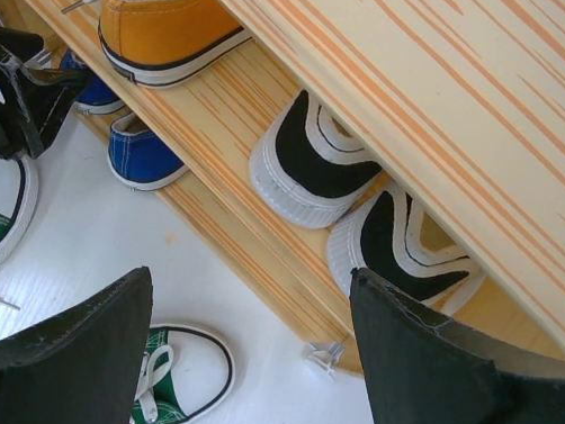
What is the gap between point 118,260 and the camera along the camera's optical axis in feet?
1.32

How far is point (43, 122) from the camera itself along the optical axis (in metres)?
0.32

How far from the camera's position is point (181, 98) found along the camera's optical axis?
29.9 cm

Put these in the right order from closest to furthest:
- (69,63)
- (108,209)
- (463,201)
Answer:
(463,201)
(69,63)
(108,209)

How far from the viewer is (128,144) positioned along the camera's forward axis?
34.5cm

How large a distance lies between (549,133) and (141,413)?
0.32m

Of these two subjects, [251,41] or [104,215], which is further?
[104,215]

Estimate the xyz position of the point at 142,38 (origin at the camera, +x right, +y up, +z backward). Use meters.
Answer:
(-0.081, 0.101, -0.252)

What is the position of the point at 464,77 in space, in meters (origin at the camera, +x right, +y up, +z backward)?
(0.056, 0.042, -0.141)

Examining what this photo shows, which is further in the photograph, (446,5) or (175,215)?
(175,215)

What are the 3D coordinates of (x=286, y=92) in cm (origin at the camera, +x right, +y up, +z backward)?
(0.3, 8.6, -32.2)

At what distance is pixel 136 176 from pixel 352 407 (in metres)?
0.30

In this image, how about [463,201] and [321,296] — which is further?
[321,296]

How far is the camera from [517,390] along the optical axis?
0.06 metres

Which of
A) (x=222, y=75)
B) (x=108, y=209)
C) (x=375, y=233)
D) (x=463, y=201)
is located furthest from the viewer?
(x=108, y=209)

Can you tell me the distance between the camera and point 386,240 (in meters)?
0.23

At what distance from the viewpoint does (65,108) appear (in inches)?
13.70

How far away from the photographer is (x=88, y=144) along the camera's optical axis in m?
0.42

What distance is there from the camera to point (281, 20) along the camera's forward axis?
0.13m

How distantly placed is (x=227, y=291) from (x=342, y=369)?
0.13 m

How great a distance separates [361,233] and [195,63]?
15.4 centimetres

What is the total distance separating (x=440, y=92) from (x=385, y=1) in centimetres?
3.3

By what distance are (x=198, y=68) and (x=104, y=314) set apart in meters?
0.23
